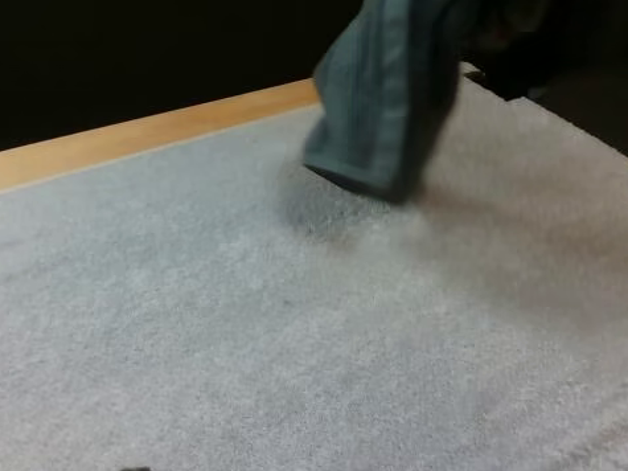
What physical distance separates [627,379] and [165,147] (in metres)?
0.37

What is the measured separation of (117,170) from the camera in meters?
0.60

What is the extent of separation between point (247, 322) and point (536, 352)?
0.18 meters

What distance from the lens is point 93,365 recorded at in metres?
0.45

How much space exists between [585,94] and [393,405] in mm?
480

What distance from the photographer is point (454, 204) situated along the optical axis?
2.016 feet

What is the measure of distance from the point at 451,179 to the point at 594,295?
15.4cm

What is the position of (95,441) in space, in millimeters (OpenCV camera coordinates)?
(-111, 105, 415)

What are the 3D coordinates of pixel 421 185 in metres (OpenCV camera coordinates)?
(0.084, -0.039, 0.630)

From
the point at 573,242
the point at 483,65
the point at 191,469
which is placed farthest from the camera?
the point at 483,65

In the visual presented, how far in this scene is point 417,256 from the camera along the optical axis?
0.56m

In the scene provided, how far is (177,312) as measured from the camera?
49.1 centimetres

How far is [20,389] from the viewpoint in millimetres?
437

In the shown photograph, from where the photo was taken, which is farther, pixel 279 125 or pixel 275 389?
pixel 279 125

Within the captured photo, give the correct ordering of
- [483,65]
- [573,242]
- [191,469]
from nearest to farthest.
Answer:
[191,469] → [573,242] → [483,65]

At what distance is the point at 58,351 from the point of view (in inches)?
18.12

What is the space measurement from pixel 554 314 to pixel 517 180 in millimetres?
159

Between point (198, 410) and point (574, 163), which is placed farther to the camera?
point (574, 163)

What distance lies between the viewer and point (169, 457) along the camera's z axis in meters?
0.41

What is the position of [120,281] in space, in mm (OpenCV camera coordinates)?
(-119, 29, 508)

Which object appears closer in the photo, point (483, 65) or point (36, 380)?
point (36, 380)

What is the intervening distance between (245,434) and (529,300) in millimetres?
220

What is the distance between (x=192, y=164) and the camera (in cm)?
61.3
